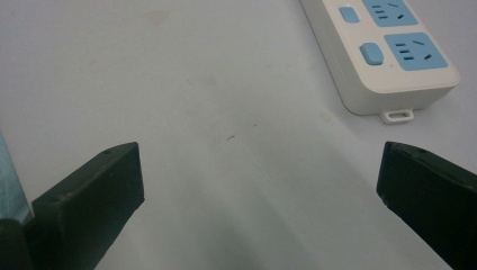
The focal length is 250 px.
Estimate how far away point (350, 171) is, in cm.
15.8
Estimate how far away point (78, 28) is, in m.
0.208
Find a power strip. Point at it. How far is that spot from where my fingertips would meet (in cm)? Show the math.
Where the fingertips would meet: pixel (257, 153), depth ~ 11.2 cm
Power strip: pixel (388, 51), depth ~ 16.9 cm
Ahead = object depth - fingertip depth = 16.9 - 11.2 = 5.7 cm
Right of the fingertips ~ 9.7 cm
Down from the fingertips ~ -6.7 cm
Total distance = sqrt(ahead**2 + right**2 + down**2) = sqrt(5.7**2 + 9.7**2 + (-6.7)**2) = 13.1 cm
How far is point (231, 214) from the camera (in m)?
0.143
